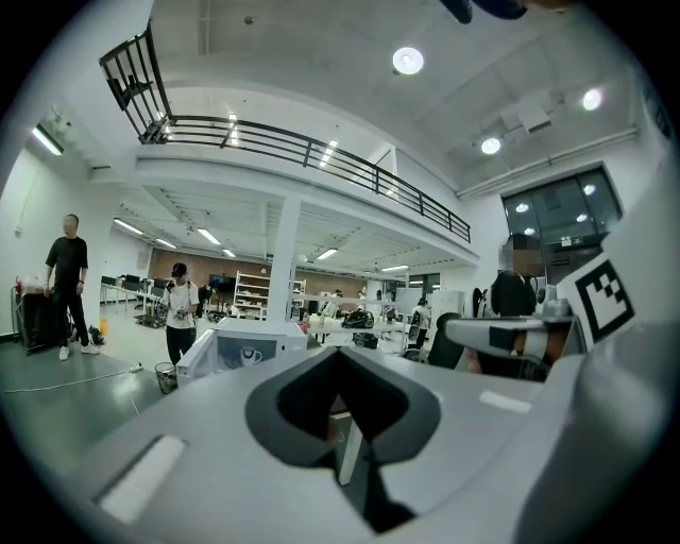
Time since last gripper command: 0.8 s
Question: Between the spot at pixel (302, 138) and the spot at pixel (202, 193), how far is it in metres? Answer in a sentence.
Answer: It comes to 1.83 m.

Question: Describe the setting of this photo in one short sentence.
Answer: It is a large indoor workspace with a high ceiling and an upper balcony.

Question: Looking at this photo, what's the depth of the spot at pixel (235, 140) in metres? Tell me briefly.
Answer: Maybe 1.71 m.

Question: As seen in the photo, which lies farther from the camera: the spot at (251, 356) or the spot at pixel (302, 138)? Answer in a sentence.
Answer: It's the spot at pixel (302, 138).

Question: Between the spot at pixel (235, 140) and the spot at (251, 356), what's the distance in metres? Tell me briefly.
Answer: roughly 2.78 m

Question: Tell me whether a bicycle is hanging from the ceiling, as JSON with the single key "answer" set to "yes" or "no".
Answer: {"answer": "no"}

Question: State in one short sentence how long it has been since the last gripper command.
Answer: It has been 0.8 s since the last gripper command.

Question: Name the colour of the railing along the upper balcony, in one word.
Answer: Black

